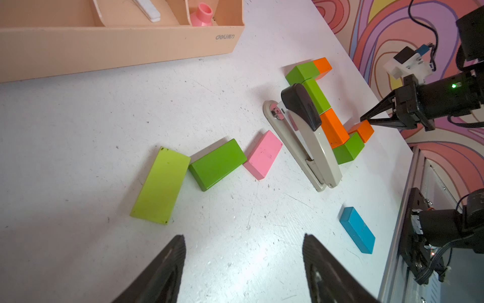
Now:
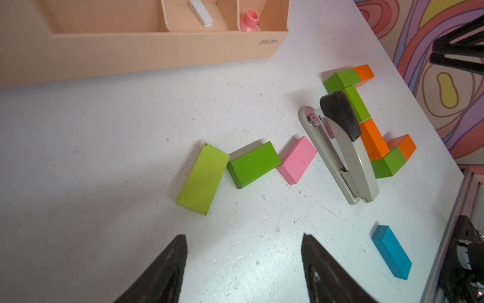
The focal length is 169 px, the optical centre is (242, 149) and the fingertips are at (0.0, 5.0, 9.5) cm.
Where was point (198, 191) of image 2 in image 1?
[156, 200]
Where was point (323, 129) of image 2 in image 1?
[287, 122]
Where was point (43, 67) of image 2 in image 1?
out of view
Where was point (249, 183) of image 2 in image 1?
[214, 184]
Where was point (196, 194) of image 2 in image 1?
[154, 203]
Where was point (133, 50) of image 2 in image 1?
[61, 48]
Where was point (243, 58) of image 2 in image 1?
[201, 54]
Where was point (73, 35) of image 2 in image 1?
out of view
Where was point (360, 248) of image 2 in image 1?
[330, 232]
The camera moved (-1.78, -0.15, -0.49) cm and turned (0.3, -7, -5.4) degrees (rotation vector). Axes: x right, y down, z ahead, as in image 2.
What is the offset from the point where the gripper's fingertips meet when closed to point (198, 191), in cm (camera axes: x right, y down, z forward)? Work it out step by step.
In image 1: (156, 200)
Lens distortion: small
Corrected for the turn = (156, 200) rotated by (-0.3, 7, 5.4) degrees = (176, 191)
Shift in x = 176 − 198 = -22 px
Pixels from centre = 176 − 242 = -66 px
Depth = (focal length × move right − pixels from centre × move ahead) / shift = (169 × (-1.78) − (-66) × (-0.49)) / (-22) = (-300.82 − 32.34) / (-22) = -333.16 / (-22) = 15.1 cm
Right of the camera ≈ -4.0 cm
Down from the camera ≈ 3.6 cm
From the fingertips = (right, down, depth) − fingertips = (-4.0, 3.6, 15.1) − (0.0, 5.0, 9.5) = (-4.0, -1.4, 5.6) cm
Between the fingers? no
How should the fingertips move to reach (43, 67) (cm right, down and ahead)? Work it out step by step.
In image 1: out of view, so can't triangulate
Depth by eye ≈ 12.8 cm
Right of the camera ≈ -15.1 cm
Down from the camera ≈ -5.8 cm
From the fingertips = (right, down, depth) − fingertips = (-15.1, -5.8, 12.8) − (0.0, 5.0, 9.5) = (-15.1, -10.8, 3.3) cm
Between the fingers? no
